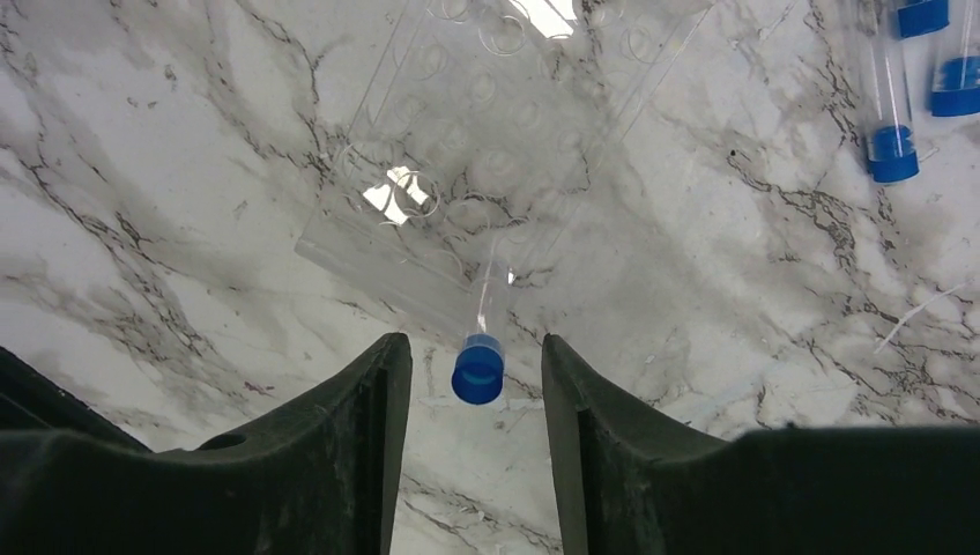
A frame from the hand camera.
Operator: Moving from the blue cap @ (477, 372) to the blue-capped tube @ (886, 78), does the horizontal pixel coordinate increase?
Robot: Yes
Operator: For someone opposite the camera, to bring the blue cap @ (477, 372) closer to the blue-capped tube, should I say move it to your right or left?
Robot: Left
